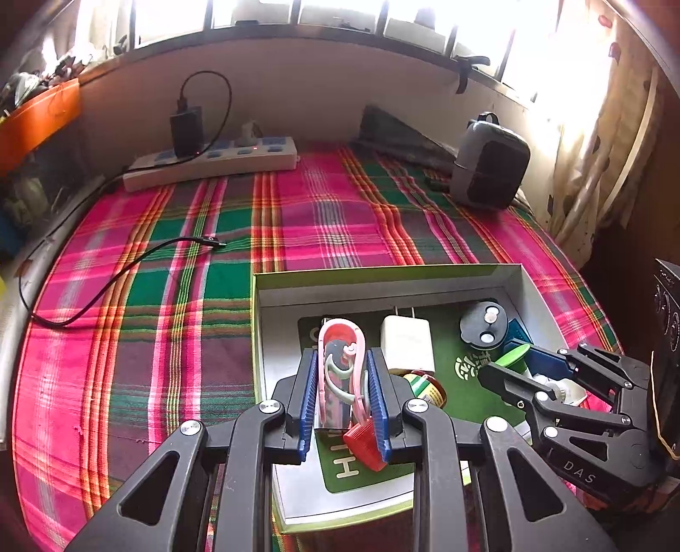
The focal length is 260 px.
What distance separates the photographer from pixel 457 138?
43.0cm

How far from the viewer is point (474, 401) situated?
15.8 centimetres

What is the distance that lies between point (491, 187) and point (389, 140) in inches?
7.68

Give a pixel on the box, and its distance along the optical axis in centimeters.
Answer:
[383,276], 18.2 centimeters

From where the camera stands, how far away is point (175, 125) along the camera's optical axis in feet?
0.789

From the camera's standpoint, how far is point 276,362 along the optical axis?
0.159 meters

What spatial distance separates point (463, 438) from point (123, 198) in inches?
16.64

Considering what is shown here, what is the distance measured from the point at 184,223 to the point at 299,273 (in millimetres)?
163

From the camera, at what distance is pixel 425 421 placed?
68 millimetres

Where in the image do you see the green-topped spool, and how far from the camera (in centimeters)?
(512,355), 14.2 centimeters

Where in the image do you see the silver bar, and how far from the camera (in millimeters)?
(328,421), 105 millimeters

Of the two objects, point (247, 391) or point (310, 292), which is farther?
point (310, 292)

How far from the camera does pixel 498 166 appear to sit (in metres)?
0.282

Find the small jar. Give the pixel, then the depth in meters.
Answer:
(427, 387), 0.129 meters

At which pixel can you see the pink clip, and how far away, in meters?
(342,374), 0.105 meters

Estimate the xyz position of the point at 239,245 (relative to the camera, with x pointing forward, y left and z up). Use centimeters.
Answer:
(22.0, 8.9, 3.9)

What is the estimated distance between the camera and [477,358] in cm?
18.0

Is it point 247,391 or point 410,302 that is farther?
point 410,302

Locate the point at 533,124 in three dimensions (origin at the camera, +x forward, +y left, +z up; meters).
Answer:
(0.410, -0.473, 0.402)

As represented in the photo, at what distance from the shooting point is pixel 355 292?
0.186 m

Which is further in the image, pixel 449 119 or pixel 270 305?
pixel 449 119

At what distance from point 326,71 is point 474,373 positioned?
1.474 feet
